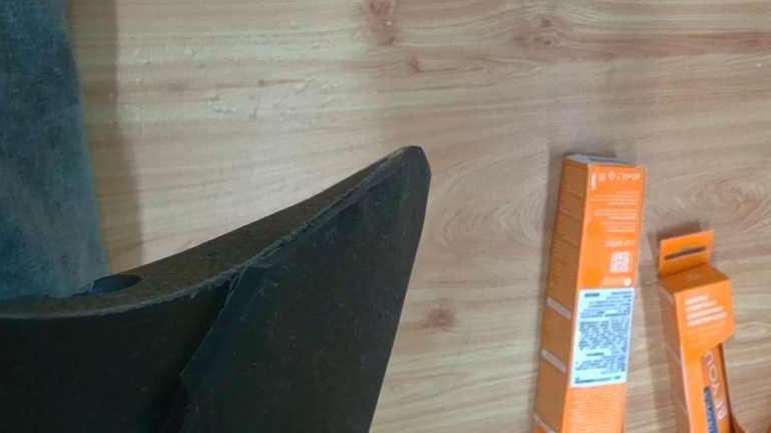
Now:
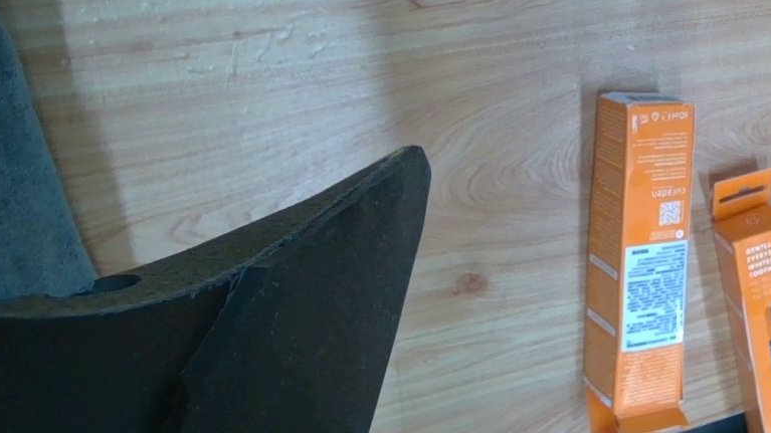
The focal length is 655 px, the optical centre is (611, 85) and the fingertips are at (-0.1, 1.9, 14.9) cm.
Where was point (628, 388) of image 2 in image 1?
[574, 423]
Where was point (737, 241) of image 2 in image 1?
[678, 292]
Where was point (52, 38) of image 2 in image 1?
[106, 75]
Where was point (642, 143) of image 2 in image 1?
[599, 198]
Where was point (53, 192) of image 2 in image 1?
[90, 205]
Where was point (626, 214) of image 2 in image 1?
[582, 260]
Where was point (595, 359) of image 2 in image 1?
[546, 396]
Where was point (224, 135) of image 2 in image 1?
[238, 168]
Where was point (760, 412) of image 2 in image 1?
out of view
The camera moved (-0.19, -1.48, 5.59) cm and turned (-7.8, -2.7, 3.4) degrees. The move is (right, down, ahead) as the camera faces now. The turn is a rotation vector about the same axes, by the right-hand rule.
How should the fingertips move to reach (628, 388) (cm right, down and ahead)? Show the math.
Match in image 1: (574, 423)
Lens distortion: small
Corrected for the turn = (574, 423) rotated by (7.8, 2.7, -3.4) degrees = (623, 317)
Disparity in y = 317 − 388 = -71 px
Pixels from centre = 317 − 85 = 232 px
Depth = (focal length × move down − pixels from centre × move ahead) / disparity = (655 × (-1.48) − 232 × 5.59) / (-71) = (-969.4 − 1296.88) / (-71) = -2266.28 / (-71) = 31.9 cm
Right of the camera = (x − centre x) × depth / focal length = (628 − 611) × 31.9 / 655 = 0.8 cm
Down from the camera = (y − centre y) × depth / focal length = (388 − 85) × 31.9 / 655 = 14.8 cm
From the fingertips = (right, down, depth) − fingertips = (0.8, 14.8, 31.9) − (-0.1, 1.9, 14.9) = (0.9, 12.9, 17.0) cm
Would the fingertips close on that exact spot? no
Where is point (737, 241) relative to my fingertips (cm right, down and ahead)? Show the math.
Match in image 1: (678, 292)
Lens distortion: small
Corrected for the turn = (678, 292) rotated by (7.8, 2.7, -3.4) degrees = (716, 193)
Disparity in y = 193 − 241 = -48 px
Pixels from centre = 193 − 85 = 108 px
Depth = (focal length × move down − pixels from centre × move ahead) / disparity = (655 × (-1.48) − 108 × 5.59) / (-48) = (-969.4 − 603.72) / (-48) = -1573.12 / (-48) = 32.8 cm
Right of the camera = (x − centre x) × depth / focal length = (737 − 611) × 32.8 / 655 = 6.3 cm
Down from the camera = (y − centre y) × depth / focal length = (241 − 85) × 32.8 / 655 = 7.8 cm
From the fingertips = (right, down, depth) − fingertips = (6.3, 7.8, 32.8) − (-0.1, 1.9, 14.9) = (6.4, 5.9, 17.9) cm
Would the fingertips close on that exact spot? no
